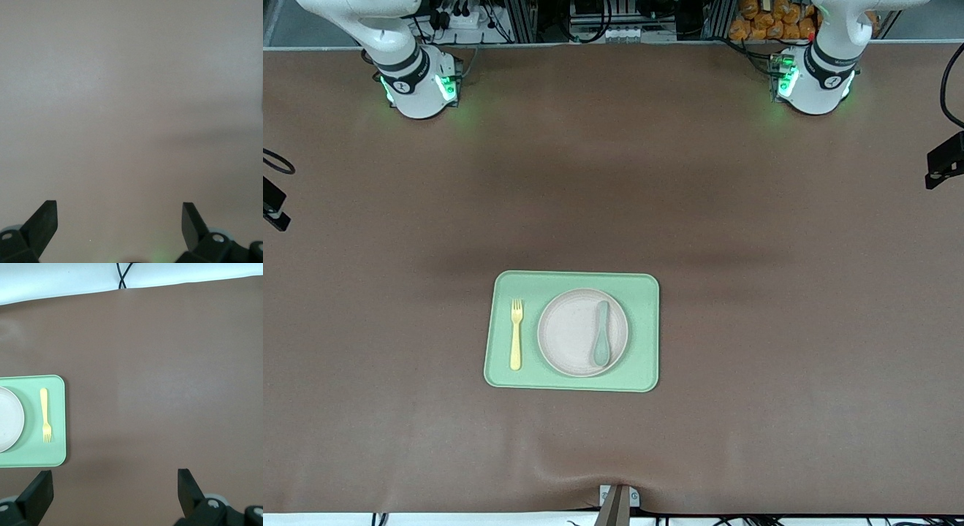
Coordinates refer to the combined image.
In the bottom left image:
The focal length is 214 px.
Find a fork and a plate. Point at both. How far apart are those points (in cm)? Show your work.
Fork: at (46, 415), depth ≈ 62.4 cm
Plate: at (2, 422), depth ≈ 63.0 cm
Gap in the image plane ≈ 13.6 cm
Depth gap = 63.0 - 62.4 = 0.6 cm
Total distance = √(gap in the image plane² + depth gap²) = √(13.6² + 0.6²) = 13.6 cm
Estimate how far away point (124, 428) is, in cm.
60.9
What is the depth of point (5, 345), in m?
0.652
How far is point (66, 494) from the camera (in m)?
0.604
